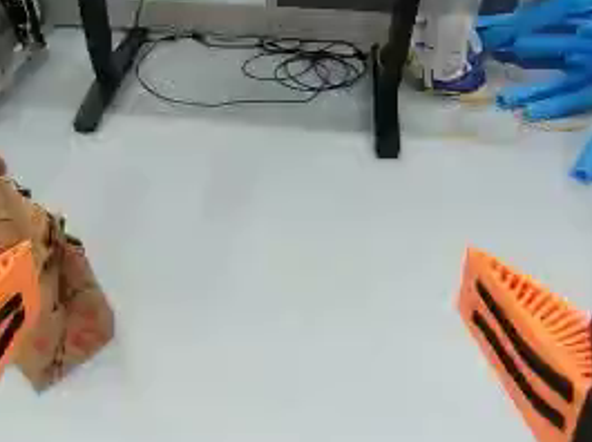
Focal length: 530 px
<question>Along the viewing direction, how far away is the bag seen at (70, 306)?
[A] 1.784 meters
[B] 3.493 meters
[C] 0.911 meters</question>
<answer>C</answer>
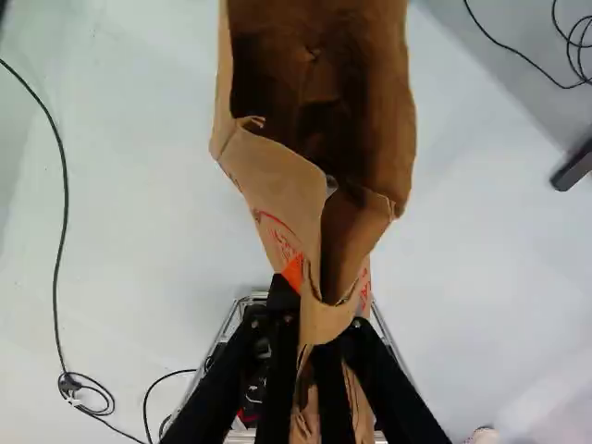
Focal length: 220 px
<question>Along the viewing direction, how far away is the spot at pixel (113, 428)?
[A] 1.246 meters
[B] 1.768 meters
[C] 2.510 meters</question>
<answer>A</answer>
